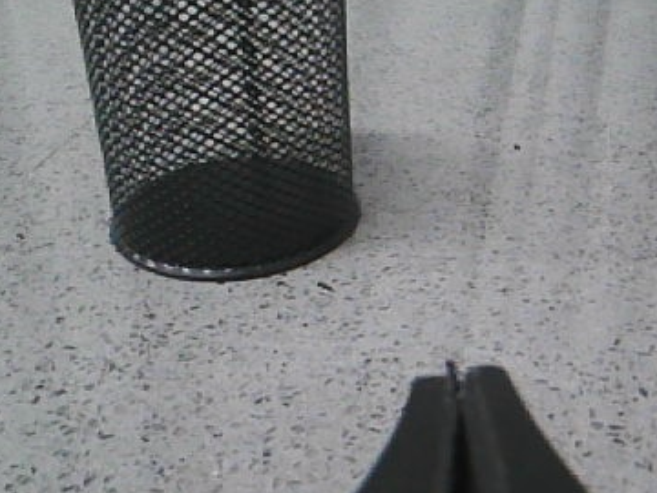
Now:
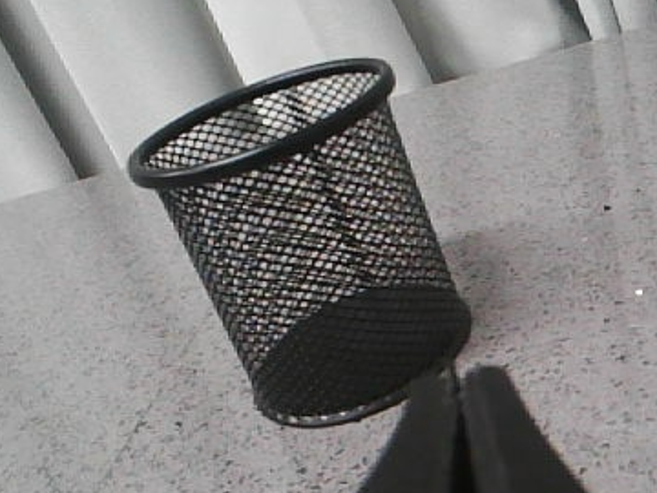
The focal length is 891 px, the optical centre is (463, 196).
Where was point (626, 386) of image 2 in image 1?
[503, 317]
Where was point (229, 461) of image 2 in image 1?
[70, 287]
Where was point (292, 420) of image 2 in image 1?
[149, 264]
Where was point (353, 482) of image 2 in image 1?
[204, 341]
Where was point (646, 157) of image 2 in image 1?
[564, 111]
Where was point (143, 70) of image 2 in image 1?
out of view
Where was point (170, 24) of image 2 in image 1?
out of view
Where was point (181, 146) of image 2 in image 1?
out of view
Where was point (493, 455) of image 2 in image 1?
on the gripper
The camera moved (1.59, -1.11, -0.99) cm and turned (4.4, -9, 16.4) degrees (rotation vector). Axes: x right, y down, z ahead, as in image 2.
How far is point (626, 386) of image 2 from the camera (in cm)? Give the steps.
Match in image 1: (503, 317)
Lens distortion: small
Without the rotation = (503, 317) rotated by (-4.4, 9, -16.4) degrees = (689, 353)
Disparity in x = 689 - 626 = 63 px
Pixels from centre = 689 - 463 = 226 px
Depth = (focal length × move right - pixels from centre × move ahead) / disparity = (891 × 1.59 - 226 × (-0.99)) / 63 = (1416.69 - (-223.74)) / 63 = 1640.43 / 63 = 26.0 cm
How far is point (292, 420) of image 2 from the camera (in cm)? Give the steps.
Match in image 1: (149, 264)
Lens distortion: small
Without the rotation = (149, 264) rotated by (-4.4, 9, -16.4) degrees = (335, 393)
Disparity in x = 335 - 292 = 43 px
Pixels from centre = 335 - 463 = -128 px
Depth = (focal length × move right - pixels from centre × move ahead) / disparity = (891 × 1.59 - (-128) × (-0.99)) / 43 = (1416.69 - 126.72) / 43 = 1289.97 / 43 = 30.0 cm
